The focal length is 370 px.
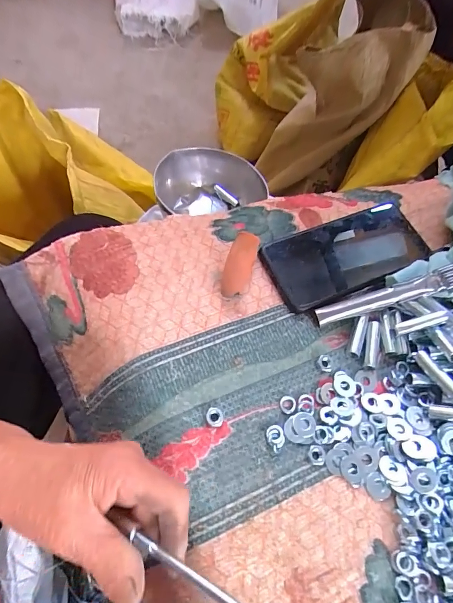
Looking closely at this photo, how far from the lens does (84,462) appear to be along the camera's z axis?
0.219m

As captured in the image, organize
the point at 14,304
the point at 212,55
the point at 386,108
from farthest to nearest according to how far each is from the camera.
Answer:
the point at 212,55 > the point at 386,108 > the point at 14,304

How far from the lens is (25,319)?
13.85 inches

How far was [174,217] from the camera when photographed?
404 mm

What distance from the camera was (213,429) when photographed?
11.01 inches

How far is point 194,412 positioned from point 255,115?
1014 mm

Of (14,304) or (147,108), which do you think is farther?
(147,108)

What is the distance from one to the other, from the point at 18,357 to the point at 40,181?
41.2 centimetres

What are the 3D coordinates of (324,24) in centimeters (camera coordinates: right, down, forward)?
(27.3, -77.0, 102.3)

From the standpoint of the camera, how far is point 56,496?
0.204 meters

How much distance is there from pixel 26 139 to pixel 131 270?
426mm

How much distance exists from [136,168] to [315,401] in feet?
2.286

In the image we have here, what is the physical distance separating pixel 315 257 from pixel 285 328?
0.251ft

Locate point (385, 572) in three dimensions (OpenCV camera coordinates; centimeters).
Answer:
(10.7, 18.3, 24.8)

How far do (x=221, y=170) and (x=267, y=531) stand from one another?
1.325 ft

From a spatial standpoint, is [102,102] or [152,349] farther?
[102,102]

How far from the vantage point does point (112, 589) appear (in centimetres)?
19.2

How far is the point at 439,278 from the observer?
32.2 cm

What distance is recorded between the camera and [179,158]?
0.473 m

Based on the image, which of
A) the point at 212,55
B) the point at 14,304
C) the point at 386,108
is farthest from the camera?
the point at 212,55

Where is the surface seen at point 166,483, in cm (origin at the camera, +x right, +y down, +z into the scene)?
(-3.6, 10.8, 21.8)

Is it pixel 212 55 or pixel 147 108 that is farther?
pixel 212 55

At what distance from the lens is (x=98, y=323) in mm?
323
